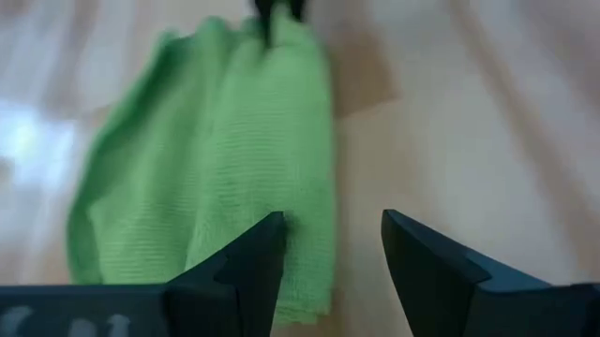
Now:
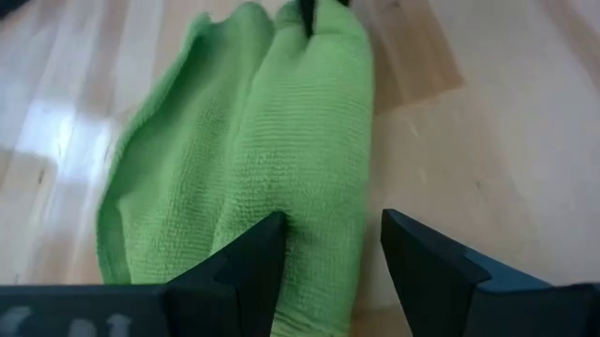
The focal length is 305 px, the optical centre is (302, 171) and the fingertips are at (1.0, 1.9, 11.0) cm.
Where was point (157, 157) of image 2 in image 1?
[129, 160]
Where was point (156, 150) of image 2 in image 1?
[127, 153]
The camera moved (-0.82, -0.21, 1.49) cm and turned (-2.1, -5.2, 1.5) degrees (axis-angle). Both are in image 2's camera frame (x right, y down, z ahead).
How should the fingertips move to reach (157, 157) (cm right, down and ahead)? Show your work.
Match in image 1: (129, 160)
Lens distortion: small
With the camera's turn undone = (129, 160) rotated by (2.1, 5.2, -1.5) degrees = (163, 154)
Shift in x = 163 - 157 = 6 px, too small to triangulate
Depth: about 14.8 cm
Right of the camera = (x - centre x) * depth / focal length = (157 - 302) * 14.8 / 305 = -7.0 cm
Down from the camera = (y - centre y) * depth / focal length = (157 - 171) * 14.8 / 305 = -0.7 cm
Offset = (right, down, depth) - fingertips = (-7.0, -0.7, 14.8) - (1.0, 1.9, 11.0) = (-8.0, -2.6, 3.8) cm
If I closed now, would that point be between the fingertips? no
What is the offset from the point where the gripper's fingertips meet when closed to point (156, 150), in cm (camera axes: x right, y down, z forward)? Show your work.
Match in image 1: (127, 153)
Lens distortion: small
With the camera's turn undone = (127, 153) rotated by (2.1, 5.2, -1.5) degrees = (161, 147)
Shift in x = 161 - 156 = 5 px, too small to triangulate
Depth: about 15.0 cm
Right of the camera = (x - centre x) * depth / focal length = (156 - 302) * 15.0 / 305 = -7.2 cm
Down from the camera = (y - centre y) * depth / focal length = (150 - 171) * 15.0 / 305 = -1.0 cm
Offset = (right, down, depth) - fingertips = (-7.2, -1.0, 15.0) - (1.0, 1.9, 11.0) = (-8.2, -2.9, 4.0) cm
If I closed now, would that point be between the fingertips? no
